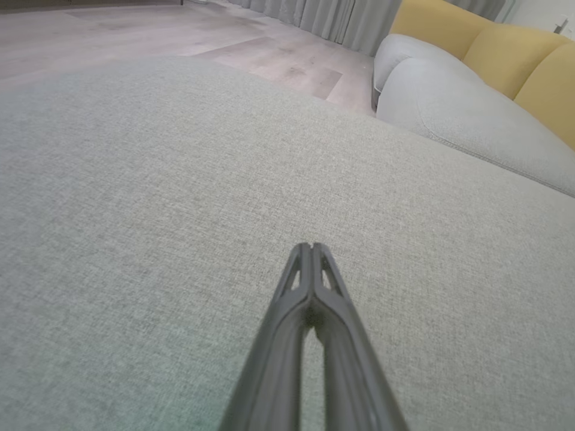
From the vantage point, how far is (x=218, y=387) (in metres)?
0.120

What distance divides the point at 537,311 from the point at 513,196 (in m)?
0.168

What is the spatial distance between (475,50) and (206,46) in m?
1.898

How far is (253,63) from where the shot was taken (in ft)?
5.803

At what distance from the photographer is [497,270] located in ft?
0.646

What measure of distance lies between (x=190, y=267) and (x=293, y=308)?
94 millimetres

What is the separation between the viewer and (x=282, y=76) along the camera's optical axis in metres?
1.729

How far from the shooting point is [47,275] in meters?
0.137

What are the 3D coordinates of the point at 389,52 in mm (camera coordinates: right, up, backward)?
(621, 994, -1766)

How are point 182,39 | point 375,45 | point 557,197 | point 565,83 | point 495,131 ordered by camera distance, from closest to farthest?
point 557,197 → point 495,131 → point 565,83 → point 182,39 → point 375,45

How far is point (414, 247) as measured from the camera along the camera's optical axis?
195mm

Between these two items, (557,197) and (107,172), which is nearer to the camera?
(107,172)

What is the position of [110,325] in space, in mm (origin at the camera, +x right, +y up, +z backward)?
(-76, -48, -128)

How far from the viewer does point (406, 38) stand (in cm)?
207.1

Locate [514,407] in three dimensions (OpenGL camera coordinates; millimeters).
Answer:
(115, -98, -132)

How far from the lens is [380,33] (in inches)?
121.79

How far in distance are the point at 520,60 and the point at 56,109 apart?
1.898 meters

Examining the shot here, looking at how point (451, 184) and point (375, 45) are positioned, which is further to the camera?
point (375, 45)

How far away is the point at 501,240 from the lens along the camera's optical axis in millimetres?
223

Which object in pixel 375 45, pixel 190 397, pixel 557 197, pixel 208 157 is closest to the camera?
pixel 190 397

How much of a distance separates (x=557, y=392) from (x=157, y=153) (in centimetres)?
28.7

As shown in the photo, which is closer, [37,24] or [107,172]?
[107,172]

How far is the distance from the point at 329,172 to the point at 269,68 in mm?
1758
